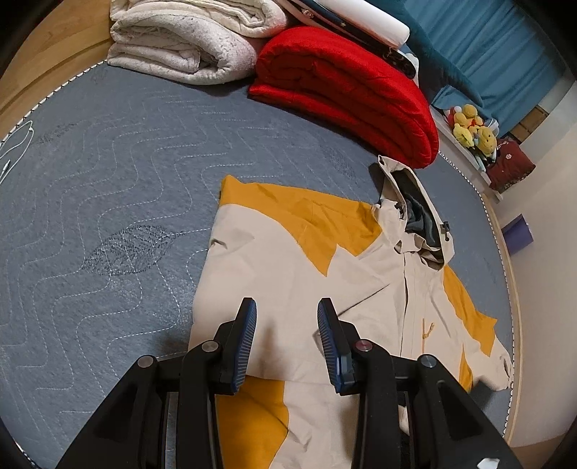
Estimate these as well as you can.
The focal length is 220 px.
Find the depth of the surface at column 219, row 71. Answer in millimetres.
396 millimetres
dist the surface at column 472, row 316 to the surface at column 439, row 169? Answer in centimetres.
70.5 centimetres
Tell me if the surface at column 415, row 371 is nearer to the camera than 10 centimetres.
Yes
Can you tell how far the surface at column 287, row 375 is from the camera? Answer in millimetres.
213 millimetres
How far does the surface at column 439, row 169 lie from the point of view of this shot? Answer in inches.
32.5 inches
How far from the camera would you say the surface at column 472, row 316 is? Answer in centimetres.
43.7 centimetres
